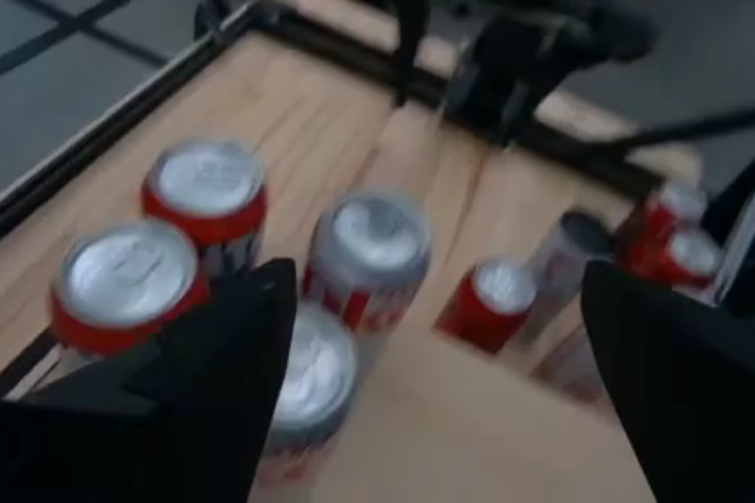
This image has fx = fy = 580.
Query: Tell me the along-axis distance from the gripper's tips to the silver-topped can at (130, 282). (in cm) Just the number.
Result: 11.5
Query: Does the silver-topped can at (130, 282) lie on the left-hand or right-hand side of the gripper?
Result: left
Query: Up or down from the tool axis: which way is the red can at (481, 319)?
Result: down
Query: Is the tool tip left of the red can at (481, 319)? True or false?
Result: True.
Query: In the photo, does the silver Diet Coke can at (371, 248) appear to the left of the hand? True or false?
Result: True.
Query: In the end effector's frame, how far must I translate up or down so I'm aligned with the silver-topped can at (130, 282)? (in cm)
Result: 6.3 down
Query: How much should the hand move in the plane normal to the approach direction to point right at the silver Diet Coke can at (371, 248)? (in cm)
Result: 2.1 left, 7.1 down
